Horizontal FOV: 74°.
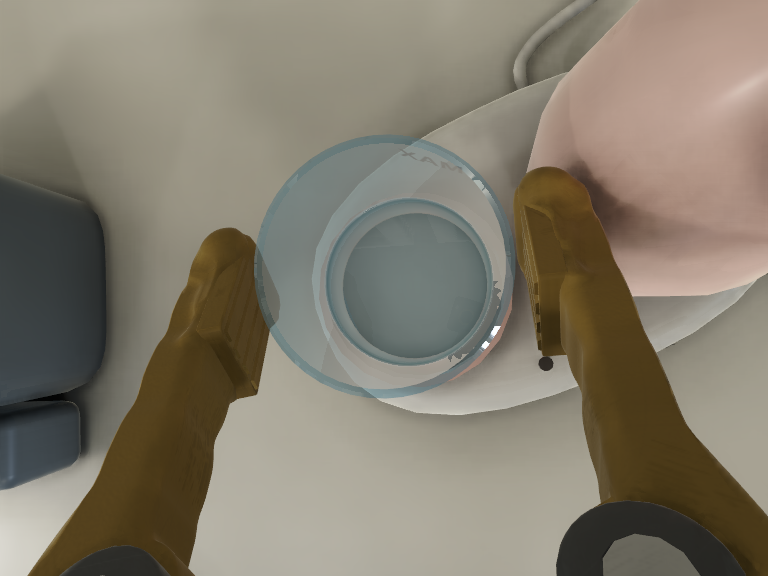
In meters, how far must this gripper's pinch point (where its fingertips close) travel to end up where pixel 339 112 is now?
0.155

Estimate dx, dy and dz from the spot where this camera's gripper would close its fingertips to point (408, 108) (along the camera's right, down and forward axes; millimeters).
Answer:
(12, -82, 124)

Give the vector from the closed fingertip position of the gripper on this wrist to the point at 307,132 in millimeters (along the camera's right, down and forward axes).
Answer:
(-41, -72, 132)

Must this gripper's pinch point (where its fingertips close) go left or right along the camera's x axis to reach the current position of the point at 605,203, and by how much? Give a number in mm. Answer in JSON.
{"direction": "right", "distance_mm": 50}

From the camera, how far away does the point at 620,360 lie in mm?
76

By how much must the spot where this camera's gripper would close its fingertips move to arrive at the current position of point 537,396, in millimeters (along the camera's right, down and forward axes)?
(59, 53, 63)

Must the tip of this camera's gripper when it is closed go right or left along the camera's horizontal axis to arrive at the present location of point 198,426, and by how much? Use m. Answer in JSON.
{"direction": "left", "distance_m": 0.037}

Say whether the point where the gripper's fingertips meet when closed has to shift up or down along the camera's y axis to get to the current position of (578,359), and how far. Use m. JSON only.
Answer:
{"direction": "down", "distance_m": 0.023}

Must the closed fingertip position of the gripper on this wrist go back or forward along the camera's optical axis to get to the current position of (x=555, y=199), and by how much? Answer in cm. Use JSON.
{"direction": "back", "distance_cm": 2.3}

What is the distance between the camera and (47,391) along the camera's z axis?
255mm

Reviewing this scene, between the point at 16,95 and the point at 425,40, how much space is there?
0.241 m

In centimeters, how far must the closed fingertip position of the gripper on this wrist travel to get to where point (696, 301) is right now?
12.6

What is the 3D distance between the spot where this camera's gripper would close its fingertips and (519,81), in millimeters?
143

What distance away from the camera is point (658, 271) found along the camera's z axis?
12.6 cm

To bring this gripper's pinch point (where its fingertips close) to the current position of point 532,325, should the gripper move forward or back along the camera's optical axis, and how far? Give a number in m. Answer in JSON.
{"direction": "forward", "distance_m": 0.060}

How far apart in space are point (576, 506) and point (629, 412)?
19.5cm

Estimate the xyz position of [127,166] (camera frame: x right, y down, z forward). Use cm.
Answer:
(-14.4, -6.8, 28.4)

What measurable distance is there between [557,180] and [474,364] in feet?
0.293

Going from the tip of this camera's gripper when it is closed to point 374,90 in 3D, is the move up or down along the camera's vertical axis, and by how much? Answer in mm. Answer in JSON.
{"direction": "up", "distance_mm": 92}

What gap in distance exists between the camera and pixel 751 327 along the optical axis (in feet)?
0.748
